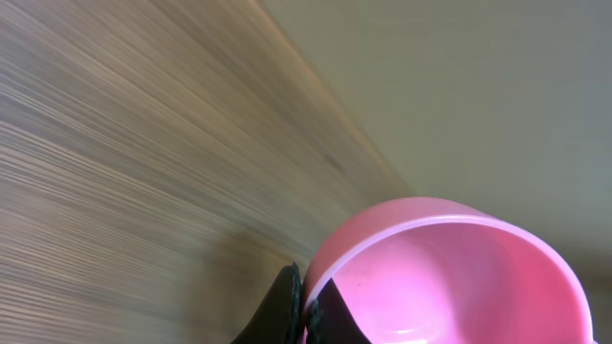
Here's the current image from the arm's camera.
Input: How far is the surface at x=73, y=296 from where the picture was taken in centimetres?
Output: ~21.0 centimetres
Input: Can you measure the pink cup near x=449, y=277 to the surface at x=136, y=313 in centimetres?
Output: ~23.9 centimetres
Input: Range to the pink cup near x=449, y=277 in centimetres?
Output: ~10.6 centimetres
Input: Find the distance between the surface at x=207, y=156 and the camera. [centimetres]
Output: ~29.7 centimetres
Input: Which one's nearer, the surface at x=231, y=193 or the surface at x=487, y=169?
Output: the surface at x=231, y=193
Input: Which one is less deep in the scene, the surface at x=537, y=33 or the surface at x=136, y=313?
Output: the surface at x=136, y=313
Input: Need depth of the surface at x=279, y=144 from the camera. [centimetres]
Output: ~37.3 centimetres
